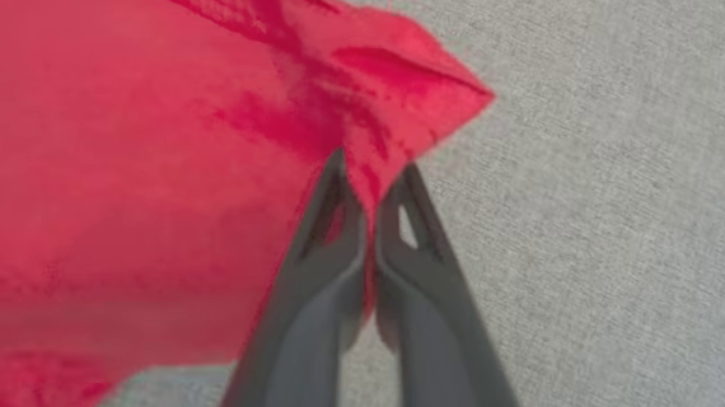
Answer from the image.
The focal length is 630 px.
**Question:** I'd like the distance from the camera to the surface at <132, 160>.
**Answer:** 20.1 centimetres.

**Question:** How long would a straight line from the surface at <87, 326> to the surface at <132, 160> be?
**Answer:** 5.2 centimetres.

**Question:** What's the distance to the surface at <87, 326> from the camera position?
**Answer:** 19.6 centimetres.

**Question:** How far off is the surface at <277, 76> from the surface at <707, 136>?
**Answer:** 18.6 centimetres.

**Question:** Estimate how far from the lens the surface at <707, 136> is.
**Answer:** 26.7 centimetres.

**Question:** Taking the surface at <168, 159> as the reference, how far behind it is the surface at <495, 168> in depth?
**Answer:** 4.0 centimetres.

